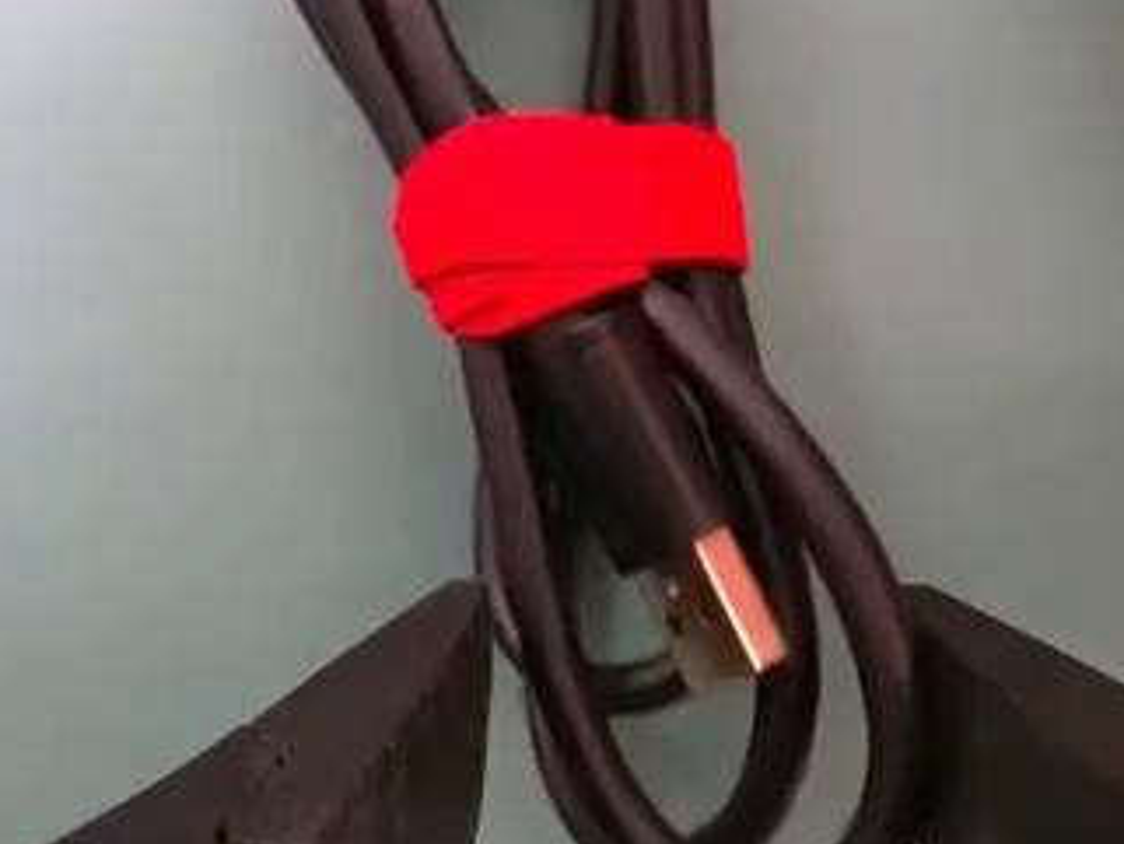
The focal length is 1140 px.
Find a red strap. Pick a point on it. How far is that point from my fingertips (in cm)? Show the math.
Where the fingertips would meet: at (694, 631), depth ≈ 11.0 cm
Red strap: at (551, 197), depth ≈ 9.7 cm
Ahead = object depth - fingertip depth = 9.7 - 11.0 = -1.3 cm
Right of the fingertips ≈ -1.3 cm
Down from the fingertips ≈ -3.9 cm
Straight-line distance = sqrt(ahead^2 + right^2 + down^2) = sqrt((-1.3)^2 + (-1.3)^2 + (-3.9)^2) = 4.3 cm
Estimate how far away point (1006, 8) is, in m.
0.126
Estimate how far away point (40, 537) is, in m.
0.129
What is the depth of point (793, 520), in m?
0.098
